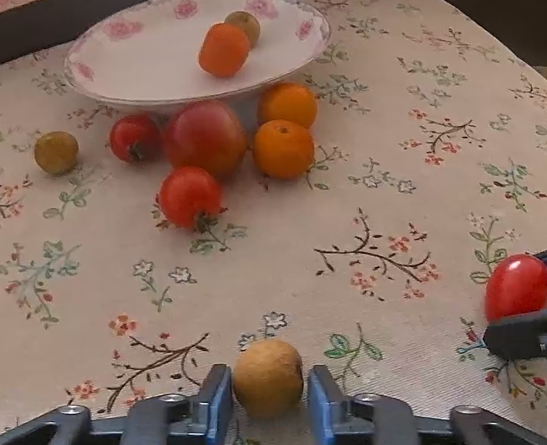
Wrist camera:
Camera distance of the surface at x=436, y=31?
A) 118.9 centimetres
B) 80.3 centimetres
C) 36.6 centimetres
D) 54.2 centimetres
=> C) 36.6 centimetres
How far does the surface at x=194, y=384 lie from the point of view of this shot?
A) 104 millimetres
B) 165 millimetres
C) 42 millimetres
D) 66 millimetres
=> B) 165 millimetres
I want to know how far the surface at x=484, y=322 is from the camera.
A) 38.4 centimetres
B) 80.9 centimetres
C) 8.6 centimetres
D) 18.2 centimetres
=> D) 18.2 centimetres
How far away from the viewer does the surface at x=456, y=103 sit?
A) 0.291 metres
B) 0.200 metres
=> A) 0.291 metres
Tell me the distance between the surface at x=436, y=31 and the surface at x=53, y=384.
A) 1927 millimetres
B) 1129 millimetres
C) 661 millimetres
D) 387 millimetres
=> D) 387 millimetres
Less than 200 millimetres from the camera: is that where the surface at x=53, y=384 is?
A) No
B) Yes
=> B) Yes
